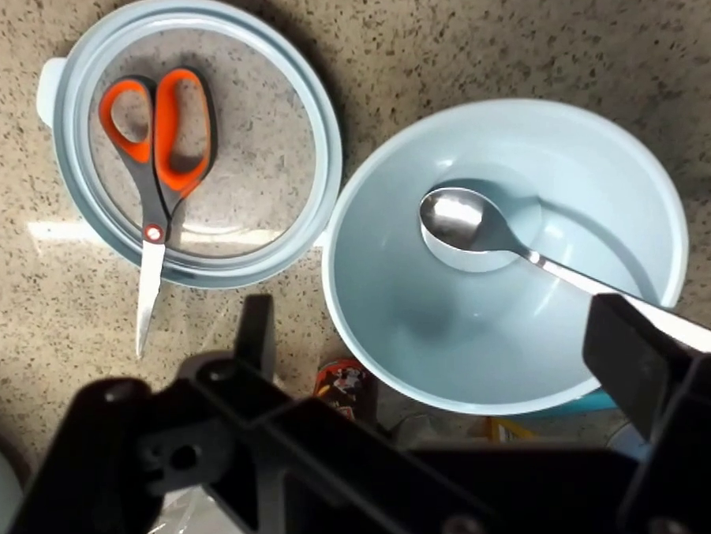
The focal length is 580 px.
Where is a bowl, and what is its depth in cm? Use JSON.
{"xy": [387, 236], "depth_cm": 35.6}
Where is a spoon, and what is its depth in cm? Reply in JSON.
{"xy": [562, 272], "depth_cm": 32.6}
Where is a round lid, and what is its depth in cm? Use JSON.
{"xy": [325, 165], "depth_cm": 36.2}
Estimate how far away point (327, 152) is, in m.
0.358
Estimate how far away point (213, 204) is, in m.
0.394
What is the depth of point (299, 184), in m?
0.379
